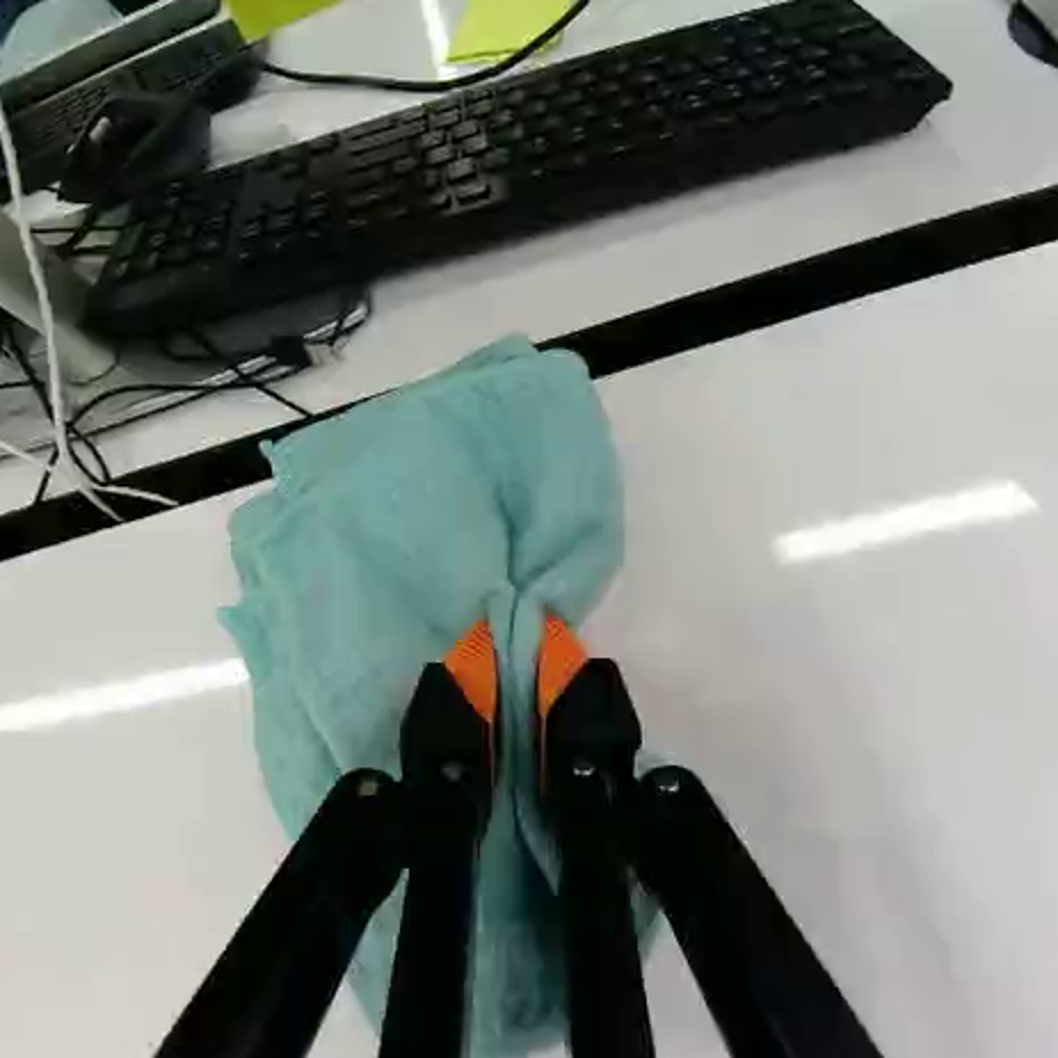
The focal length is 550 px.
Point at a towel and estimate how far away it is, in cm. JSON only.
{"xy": [458, 501], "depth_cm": 20.3}
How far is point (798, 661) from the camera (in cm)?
19.1
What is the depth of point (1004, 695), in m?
0.174
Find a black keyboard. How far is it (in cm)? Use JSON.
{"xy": [698, 106], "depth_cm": 25.9}
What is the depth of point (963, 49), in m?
0.277
